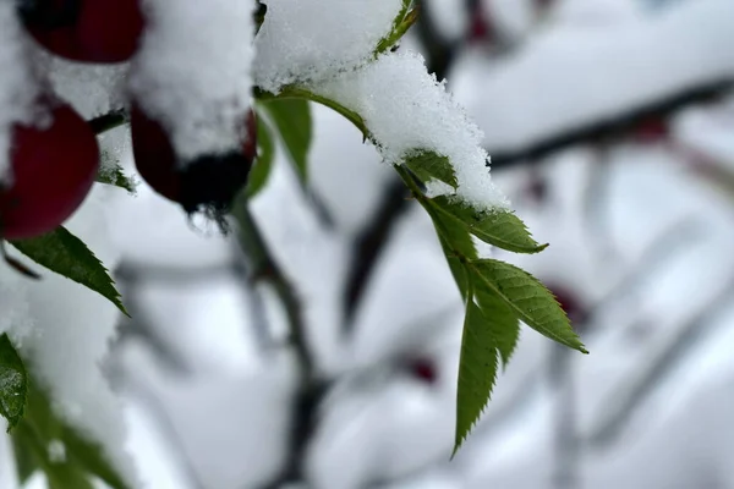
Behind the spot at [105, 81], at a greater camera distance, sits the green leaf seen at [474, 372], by 1.0 inches.
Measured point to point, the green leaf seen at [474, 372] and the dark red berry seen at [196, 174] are 2.0 inches apart.
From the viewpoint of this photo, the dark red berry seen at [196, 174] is 5.0 inches away.
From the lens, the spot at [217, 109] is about 4.9 inches away.
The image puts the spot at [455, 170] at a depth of 5.7 inches.
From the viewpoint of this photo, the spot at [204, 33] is 4.9 inches away.
